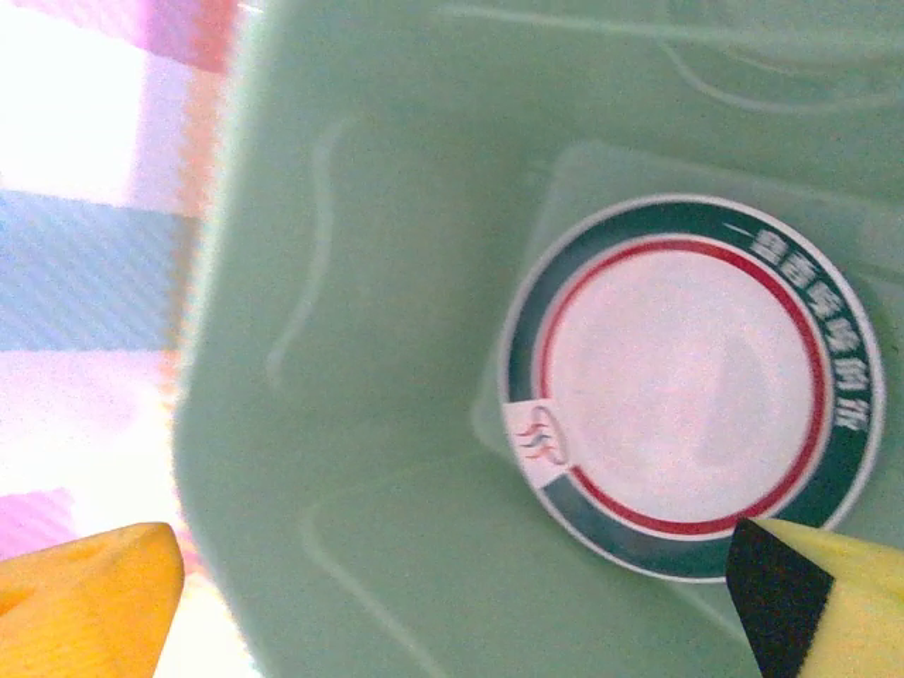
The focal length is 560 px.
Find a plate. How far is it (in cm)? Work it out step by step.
Pixel: (692, 384)
Endpoints: (520, 465), (856, 299)
Apparent size = sqrt((856 - 520)^2 + (465 - 299)^2) = 375 px
Actual size: about 17.9 cm
Distance from the camera = focal length * actual size / apparent size = 560 * 17.9 / 375 = 26.7 cm
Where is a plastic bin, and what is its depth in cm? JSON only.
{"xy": [415, 144], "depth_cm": 26.6}
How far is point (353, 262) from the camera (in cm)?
27.6
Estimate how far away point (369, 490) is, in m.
0.295
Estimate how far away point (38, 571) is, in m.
0.073
